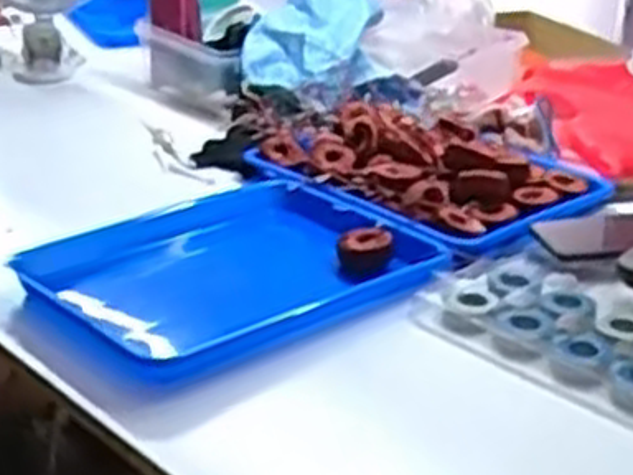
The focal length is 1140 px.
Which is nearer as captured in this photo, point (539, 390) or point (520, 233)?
point (539, 390)

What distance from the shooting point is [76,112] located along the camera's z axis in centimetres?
151.6

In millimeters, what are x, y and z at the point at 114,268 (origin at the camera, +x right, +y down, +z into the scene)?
(-183, 28, 1031)

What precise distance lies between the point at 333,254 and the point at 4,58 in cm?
73.1

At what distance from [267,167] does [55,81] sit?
1.670 feet

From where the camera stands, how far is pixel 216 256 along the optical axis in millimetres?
1083

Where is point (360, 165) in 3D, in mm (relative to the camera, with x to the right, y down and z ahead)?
(44, -72, 1140)

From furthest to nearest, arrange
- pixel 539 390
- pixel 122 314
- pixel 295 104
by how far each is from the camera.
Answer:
pixel 295 104, pixel 122 314, pixel 539 390

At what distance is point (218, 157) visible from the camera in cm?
124.8

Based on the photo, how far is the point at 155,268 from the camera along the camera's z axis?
1.065 m

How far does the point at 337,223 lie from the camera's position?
1.053 m

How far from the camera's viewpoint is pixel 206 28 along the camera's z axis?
1566 millimetres

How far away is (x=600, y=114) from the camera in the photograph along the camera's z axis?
1305 millimetres

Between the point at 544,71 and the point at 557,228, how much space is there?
1.292ft

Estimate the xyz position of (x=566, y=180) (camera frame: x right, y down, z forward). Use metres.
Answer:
(0.252, -0.058, 1.151)

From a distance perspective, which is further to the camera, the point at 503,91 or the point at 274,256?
the point at 503,91

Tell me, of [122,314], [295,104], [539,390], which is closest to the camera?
[539,390]

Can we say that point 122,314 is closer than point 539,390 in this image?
No

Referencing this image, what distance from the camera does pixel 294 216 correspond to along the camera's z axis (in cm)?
109.2

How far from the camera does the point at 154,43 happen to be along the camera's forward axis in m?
1.480

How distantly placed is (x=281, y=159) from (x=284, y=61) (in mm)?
169

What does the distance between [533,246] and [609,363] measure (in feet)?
0.668

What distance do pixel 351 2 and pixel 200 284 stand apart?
50.7 cm
